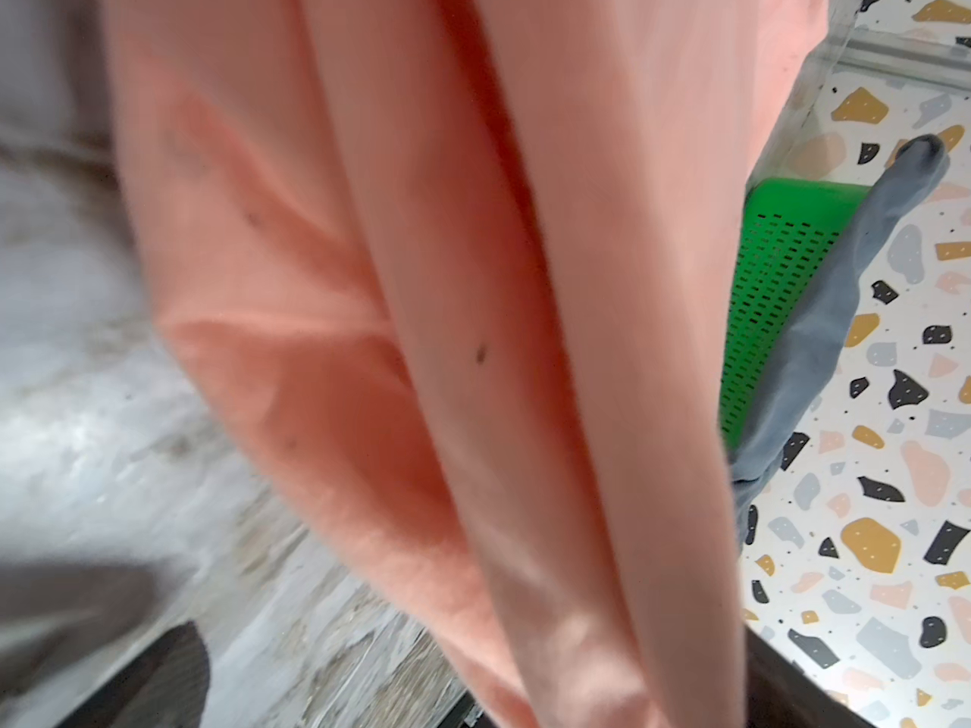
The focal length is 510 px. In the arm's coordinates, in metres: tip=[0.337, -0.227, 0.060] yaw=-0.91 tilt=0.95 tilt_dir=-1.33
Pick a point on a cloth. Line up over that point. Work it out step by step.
Cloth: at (803, 358)
Going straight down, the gripper lands at: (282, 502)
Offset right in the image: about 0.380 m
Offset up in the image: about -0.192 m, ignoring height (the point only appears above the landing spot because of the viewpoint)
Image right, in the arm's axes = (cos(yaw), sin(yaw)) = (cos(-0.91), sin(-0.91)) = (0.614, -0.790)
Image up, in the arm's axes = (-sin(yaw), cos(yaw)) = (0.790, 0.614)
Move = offset right * image right + offset up * image up = 0.380 * (0.614, -0.790) + (-0.192) * (0.790, 0.614) = (0.082, -0.418) m
New position = tip + move = (0.337, -0.227) + (0.082, -0.418) = (0.419, -0.645) m
Distance to move = sqrt(0.082^2 + (-0.418)^2) = 0.426 m
Lined up already (within 0.02 m)? 0.426 >= 0.02, so no
